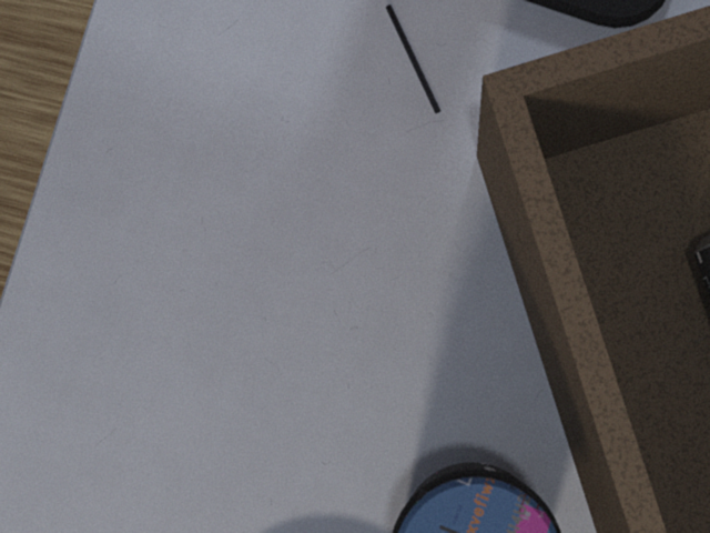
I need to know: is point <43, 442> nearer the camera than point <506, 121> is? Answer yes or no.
no

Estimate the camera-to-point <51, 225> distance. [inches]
21 in

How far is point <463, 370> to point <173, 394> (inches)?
5 in

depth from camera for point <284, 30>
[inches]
21 in

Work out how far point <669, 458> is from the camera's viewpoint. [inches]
20 in

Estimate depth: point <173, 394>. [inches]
21 in

